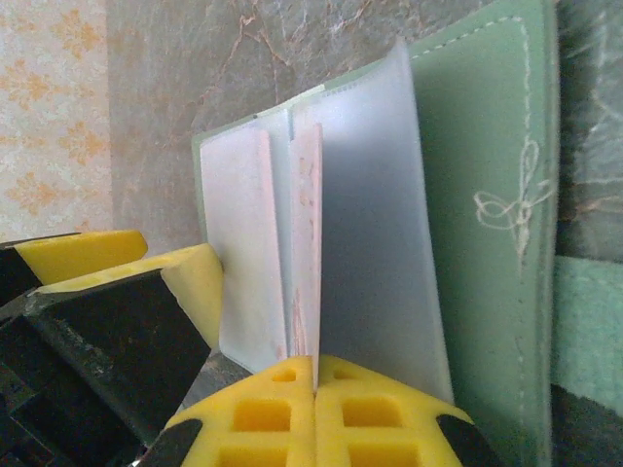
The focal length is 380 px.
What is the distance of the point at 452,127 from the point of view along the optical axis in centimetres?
7.5

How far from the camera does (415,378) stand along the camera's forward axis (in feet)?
0.28

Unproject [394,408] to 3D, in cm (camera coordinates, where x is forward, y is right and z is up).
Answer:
(7.0, 1.5, -3.3)

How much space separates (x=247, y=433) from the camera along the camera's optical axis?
0.06 metres

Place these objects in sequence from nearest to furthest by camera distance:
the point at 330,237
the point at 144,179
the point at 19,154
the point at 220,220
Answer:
the point at 330,237
the point at 220,220
the point at 144,179
the point at 19,154

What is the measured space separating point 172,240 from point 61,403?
169mm

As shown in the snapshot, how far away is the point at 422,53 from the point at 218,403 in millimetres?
81

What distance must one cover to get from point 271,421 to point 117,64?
18.50 inches

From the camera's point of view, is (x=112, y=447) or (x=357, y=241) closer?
(x=357, y=241)

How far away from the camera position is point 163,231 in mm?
294

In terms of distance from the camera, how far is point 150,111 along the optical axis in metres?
0.30

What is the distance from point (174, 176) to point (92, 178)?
1.246 feet

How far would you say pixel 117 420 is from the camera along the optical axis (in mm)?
120

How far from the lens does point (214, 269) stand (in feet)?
0.50

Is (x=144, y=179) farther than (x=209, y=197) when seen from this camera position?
Yes

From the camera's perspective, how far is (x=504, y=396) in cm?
7.0

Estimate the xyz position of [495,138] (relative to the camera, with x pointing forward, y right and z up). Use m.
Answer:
(0.067, 0.032, 0.016)

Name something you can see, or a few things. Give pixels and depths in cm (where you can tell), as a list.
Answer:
- pink card [306, 224]
- open green wallet [487, 146]: 6.9 cm
